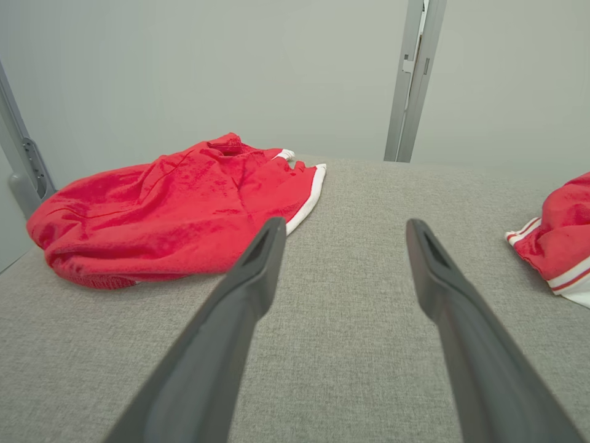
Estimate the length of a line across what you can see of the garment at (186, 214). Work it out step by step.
True size ≈ 27.6 cm
Edge pixels: (45, 257), (324, 173)
Apparent size = sqrt((324 - 45)^2 + (257 - 173)^2) = 291 px
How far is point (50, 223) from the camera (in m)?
0.23
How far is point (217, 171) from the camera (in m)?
0.34
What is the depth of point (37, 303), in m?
0.22
